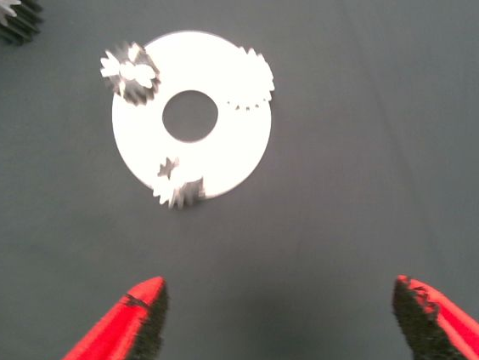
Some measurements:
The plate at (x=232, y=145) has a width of 13.9 cm.
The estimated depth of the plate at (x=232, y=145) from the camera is 27.9 cm.
